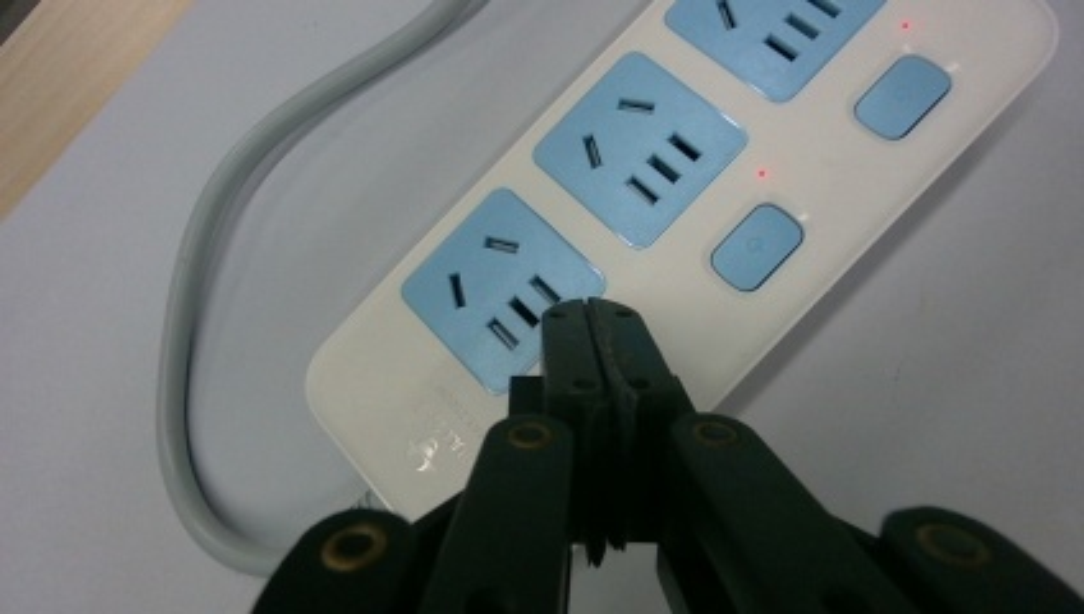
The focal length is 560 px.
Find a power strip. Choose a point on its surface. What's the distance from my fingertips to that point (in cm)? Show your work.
Where the fingertips would meet: pixel (589, 344), depth ≈ 11.4 cm
Power strip: pixel (699, 188), depth ≈ 11.5 cm
Forward = object depth - fingertip depth = 11.5 - 11.4 = 0.1 cm
Right of the fingertips ≈ 2.3 cm
Down from the fingertips ≈ -3.2 cm
Total distance = √(forward² + right² + down²) = √(0.1² + 2.3² + (-3.2)²) = 3.9 cm
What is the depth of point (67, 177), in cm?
19.1
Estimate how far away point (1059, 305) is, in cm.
12.6
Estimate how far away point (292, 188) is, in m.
0.17
